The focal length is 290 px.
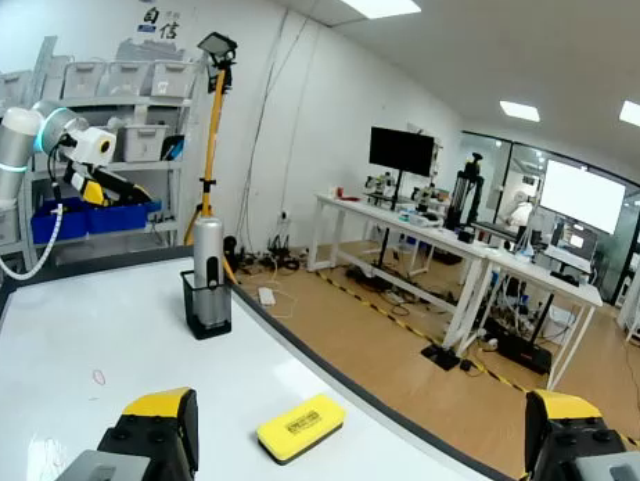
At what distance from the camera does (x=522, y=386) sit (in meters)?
1.39

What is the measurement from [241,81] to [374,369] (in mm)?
2629

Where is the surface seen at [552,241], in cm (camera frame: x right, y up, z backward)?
(161.9, 3.1, -158.7)

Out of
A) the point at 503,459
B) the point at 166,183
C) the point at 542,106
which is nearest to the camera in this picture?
the point at 503,459

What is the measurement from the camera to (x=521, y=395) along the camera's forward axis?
4.298 feet

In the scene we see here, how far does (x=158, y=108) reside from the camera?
5.488ft

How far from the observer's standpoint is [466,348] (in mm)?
1740

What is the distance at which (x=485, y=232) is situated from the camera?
246.0 centimetres

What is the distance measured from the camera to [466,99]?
160.81 inches

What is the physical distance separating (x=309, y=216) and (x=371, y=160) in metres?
1.07

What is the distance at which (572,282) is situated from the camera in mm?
1269

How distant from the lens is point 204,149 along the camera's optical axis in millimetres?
2302

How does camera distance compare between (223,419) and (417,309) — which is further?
(417,309)

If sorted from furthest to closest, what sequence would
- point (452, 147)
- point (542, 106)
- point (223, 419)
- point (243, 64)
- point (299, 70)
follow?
point (452, 147)
point (542, 106)
point (299, 70)
point (243, 64)
point (223, 419)

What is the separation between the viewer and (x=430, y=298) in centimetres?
220.5

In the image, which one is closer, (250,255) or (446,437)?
(446,437)

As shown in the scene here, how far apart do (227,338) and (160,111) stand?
6.250ft

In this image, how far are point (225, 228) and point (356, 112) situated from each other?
2.12 m

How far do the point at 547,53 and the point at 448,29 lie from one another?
41.97 inches

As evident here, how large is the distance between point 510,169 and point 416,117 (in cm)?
229.2

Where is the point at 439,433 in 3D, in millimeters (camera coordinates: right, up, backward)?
(551, -922, -1090)

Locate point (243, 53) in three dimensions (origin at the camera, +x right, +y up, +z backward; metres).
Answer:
(-0.784, 1.770, -2.295)

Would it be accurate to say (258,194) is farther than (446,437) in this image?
Yes
